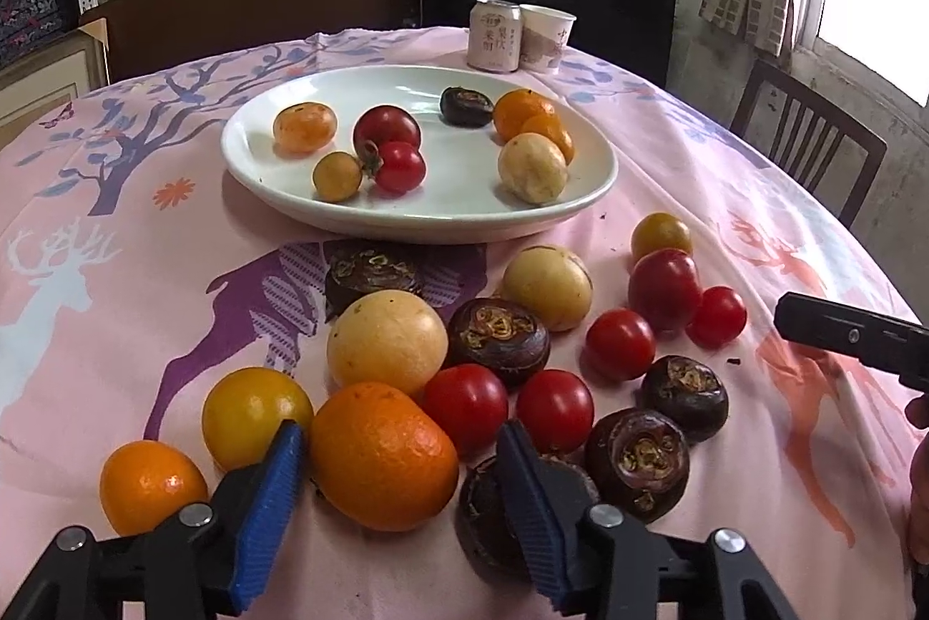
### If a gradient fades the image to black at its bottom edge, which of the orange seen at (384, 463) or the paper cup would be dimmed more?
the orange

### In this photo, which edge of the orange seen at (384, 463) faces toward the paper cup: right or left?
right

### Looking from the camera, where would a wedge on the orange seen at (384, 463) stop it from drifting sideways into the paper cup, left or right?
right

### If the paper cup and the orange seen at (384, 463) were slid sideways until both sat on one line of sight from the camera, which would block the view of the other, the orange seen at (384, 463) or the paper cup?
the orange

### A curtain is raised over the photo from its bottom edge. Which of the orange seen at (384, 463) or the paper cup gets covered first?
the orange

